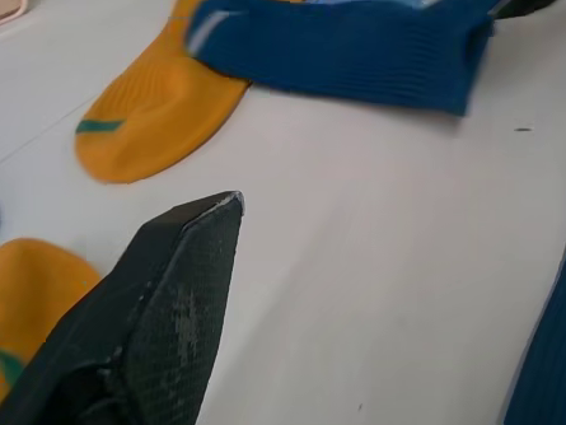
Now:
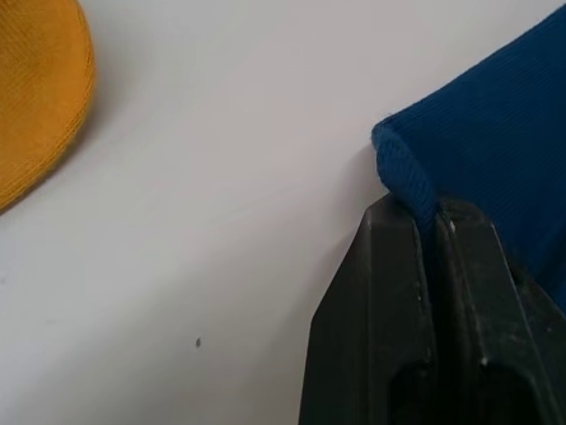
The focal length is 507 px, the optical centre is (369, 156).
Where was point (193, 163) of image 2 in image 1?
hidden
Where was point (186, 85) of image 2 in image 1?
hidden
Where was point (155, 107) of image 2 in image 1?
hidden
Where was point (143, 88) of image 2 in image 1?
hidden
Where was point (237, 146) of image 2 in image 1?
hidden
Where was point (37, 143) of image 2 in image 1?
hidden
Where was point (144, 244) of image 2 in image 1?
hidden
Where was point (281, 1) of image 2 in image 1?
hidden
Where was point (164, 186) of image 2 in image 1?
hidden
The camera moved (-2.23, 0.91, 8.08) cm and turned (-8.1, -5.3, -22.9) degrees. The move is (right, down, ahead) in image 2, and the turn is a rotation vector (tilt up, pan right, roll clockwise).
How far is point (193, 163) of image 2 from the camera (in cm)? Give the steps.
In image 1: hidden, so can't triangulate
Depth ≈ 11.5 cm
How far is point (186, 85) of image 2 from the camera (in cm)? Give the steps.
In image 1: hidden, so can't triangulate
Depth ≈ 12.8 cm
